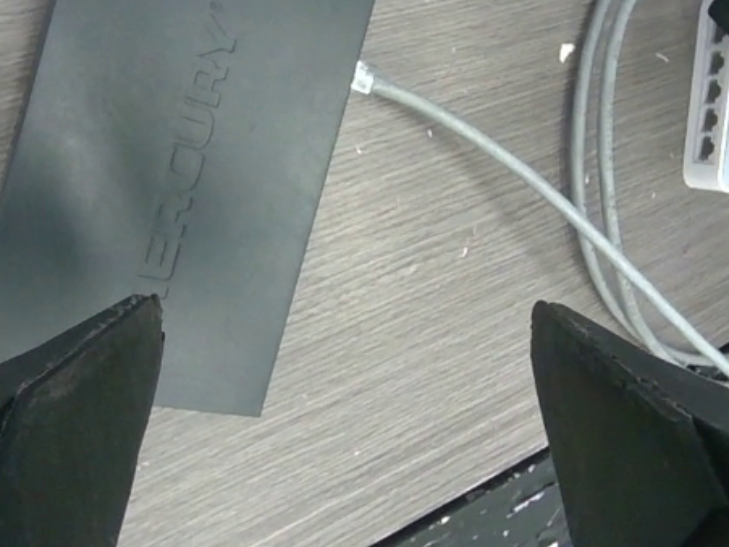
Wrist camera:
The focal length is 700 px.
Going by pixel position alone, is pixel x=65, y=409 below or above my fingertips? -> below
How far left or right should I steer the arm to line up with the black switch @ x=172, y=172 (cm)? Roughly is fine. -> 6 centimetres to the left
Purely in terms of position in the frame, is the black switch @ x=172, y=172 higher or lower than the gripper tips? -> higher
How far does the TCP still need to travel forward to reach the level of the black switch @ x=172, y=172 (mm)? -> 73 millimetres
